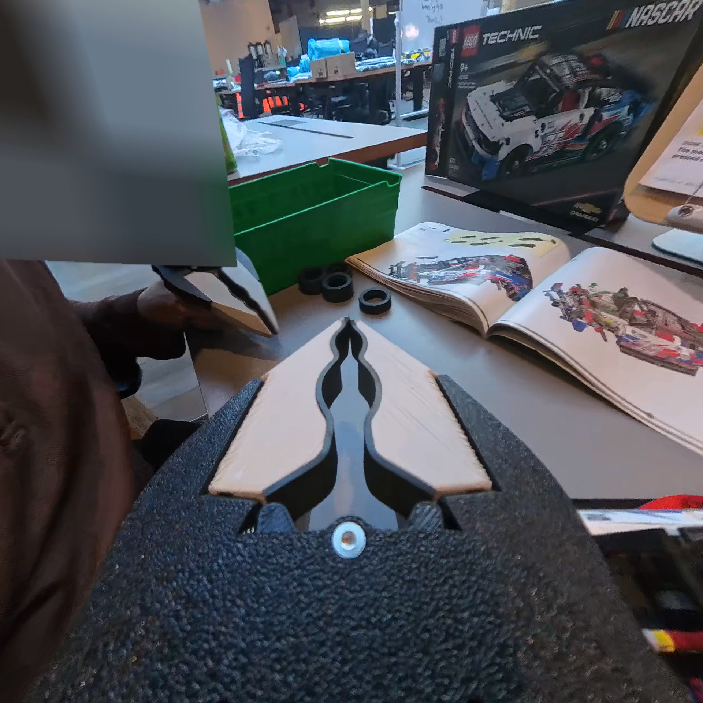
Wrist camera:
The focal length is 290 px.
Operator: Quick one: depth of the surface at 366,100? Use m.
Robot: 3.059 m.
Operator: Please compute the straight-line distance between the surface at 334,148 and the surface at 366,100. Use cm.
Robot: 307.6 cm.
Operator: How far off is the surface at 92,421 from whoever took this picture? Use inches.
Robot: 10.3 in.
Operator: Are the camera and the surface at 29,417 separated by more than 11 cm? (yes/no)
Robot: Yes.
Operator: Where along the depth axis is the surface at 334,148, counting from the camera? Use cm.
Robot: 78.3 cm.
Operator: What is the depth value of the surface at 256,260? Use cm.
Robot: 39.5 cm.
